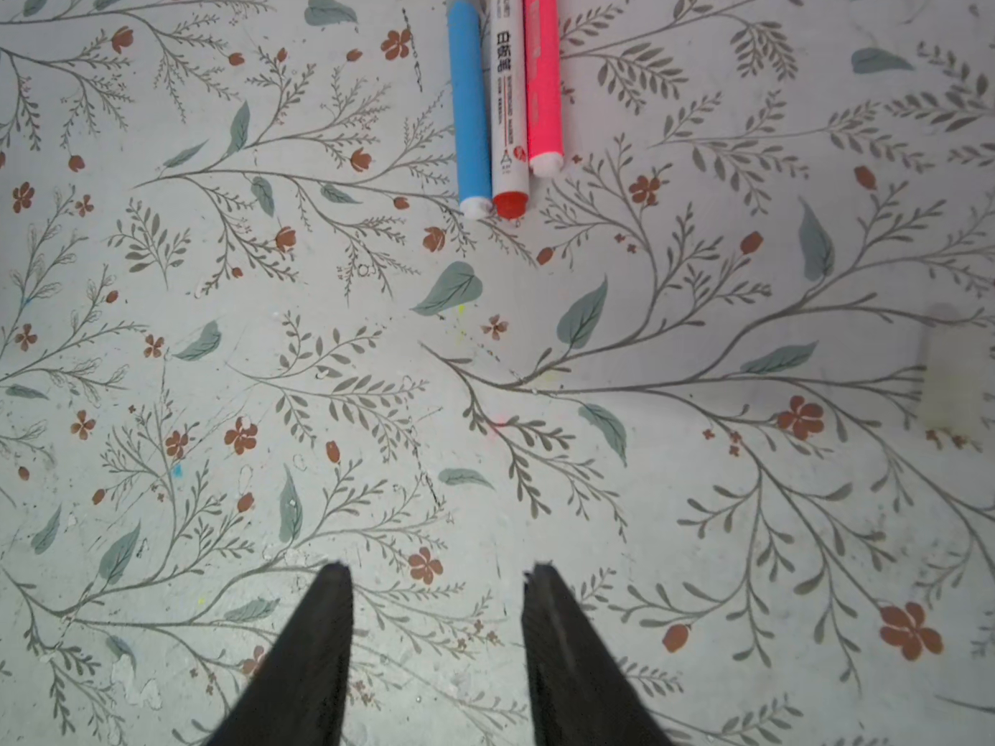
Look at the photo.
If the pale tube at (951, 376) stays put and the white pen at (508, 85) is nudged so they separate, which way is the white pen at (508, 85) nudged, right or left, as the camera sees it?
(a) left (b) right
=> (a)
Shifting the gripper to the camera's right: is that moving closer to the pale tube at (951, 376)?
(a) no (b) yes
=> (b)
